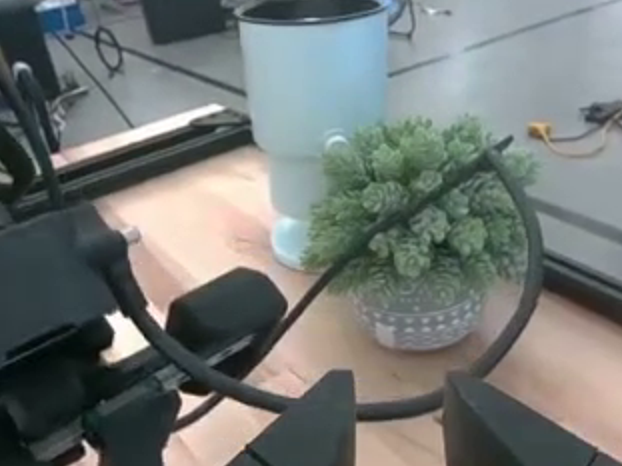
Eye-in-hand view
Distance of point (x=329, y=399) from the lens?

9.0 cm

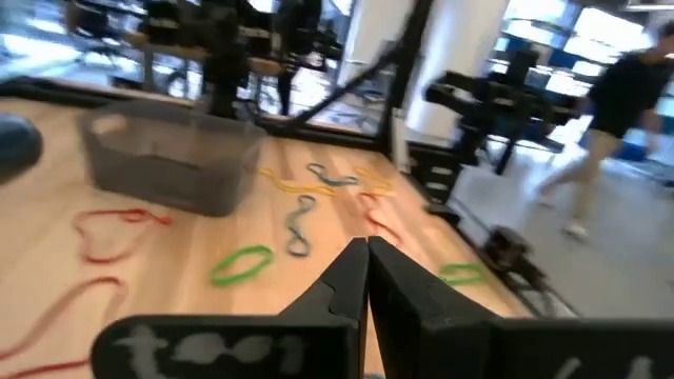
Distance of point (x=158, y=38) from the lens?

50.1 cm

